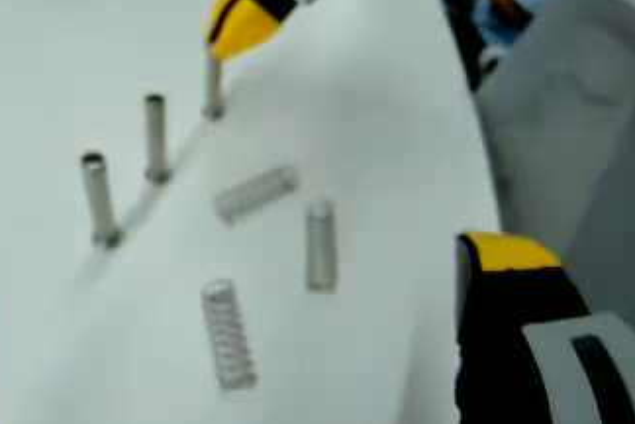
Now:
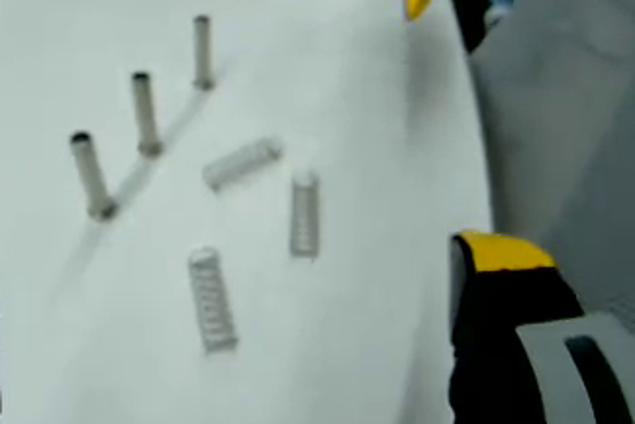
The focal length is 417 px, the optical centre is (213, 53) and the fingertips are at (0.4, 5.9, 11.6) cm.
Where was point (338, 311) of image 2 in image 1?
[356, 344]
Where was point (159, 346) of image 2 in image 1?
[170, 381]
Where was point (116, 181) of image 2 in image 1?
[123, 207]
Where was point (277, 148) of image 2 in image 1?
[291, 178]
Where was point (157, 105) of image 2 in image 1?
[169, 129]
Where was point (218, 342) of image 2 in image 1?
[235, 380]
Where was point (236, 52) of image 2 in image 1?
[245, 82]
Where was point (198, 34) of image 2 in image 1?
[210, 62]
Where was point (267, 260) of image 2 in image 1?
[282, 292]
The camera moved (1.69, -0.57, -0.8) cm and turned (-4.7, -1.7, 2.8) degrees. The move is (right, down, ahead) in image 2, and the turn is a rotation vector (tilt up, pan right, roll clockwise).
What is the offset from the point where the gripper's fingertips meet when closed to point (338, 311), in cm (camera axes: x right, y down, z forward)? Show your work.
Same point in image 1: (356, 344)
Lens distortion: too large to triangulate
Depth by eye ≈ 16.4 cm
Right of the camera ≈ 5.9 cm
Down from the camera ≈ 12.2 cm
From the fingertips = (right, down, depth) - fingertips = (5.9, 12.2, 16.4) - (0.4, 5.9, 11.6) = (5.5, 6.3, 4.8) cm
Between the fingers? no
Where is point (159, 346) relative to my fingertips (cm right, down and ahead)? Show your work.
Same point in image 1: (170, 381)
Lens distortion: too large to triangulate
Depth by eye ≈ 15.2 cm
Right of the camera ≈ -2.4 cm
Down from the camera ≈ 13.1 cm
From the fingertips = (right, down, depth) - fingertips = (-2.4, 13.1, 15.2) - (0.4, 5.9, 11.6) = (-2.8, 7.2, 3.6) cm
Between the fingers? no
